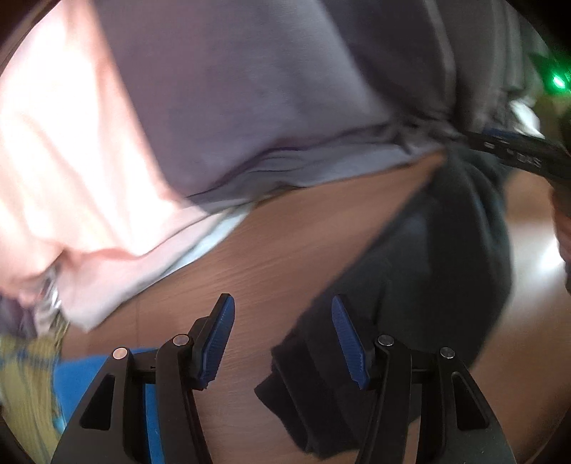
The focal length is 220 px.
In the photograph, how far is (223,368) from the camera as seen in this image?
204 mm

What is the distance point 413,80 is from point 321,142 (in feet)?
0.648

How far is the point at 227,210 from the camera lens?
30.6 cm

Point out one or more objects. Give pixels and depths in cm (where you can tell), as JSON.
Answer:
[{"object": "dark pants", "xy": [428, 286]}, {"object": "brown table", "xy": [278, 250], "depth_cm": 27.9}]

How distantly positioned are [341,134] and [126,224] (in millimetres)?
321

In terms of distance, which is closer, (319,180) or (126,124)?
(126,124)

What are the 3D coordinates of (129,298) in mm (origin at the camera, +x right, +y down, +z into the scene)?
(-237, 86, 273)

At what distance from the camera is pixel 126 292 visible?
10.44 inches

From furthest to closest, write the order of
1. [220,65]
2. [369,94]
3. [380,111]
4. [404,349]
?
[380,111] → [369,94] → [220,65] → [404,349]

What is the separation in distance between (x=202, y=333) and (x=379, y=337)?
7.2cm

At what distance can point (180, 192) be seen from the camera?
0.895ft

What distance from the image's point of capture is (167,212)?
0.280 meters

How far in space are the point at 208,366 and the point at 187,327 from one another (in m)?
0.200

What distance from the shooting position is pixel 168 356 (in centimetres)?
6.3

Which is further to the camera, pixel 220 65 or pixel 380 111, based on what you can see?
pixel 380 111

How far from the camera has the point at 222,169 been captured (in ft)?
0.806

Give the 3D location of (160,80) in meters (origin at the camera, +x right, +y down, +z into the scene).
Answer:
(-0.122, -0.164, 0.150)

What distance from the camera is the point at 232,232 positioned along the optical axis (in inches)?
12.30
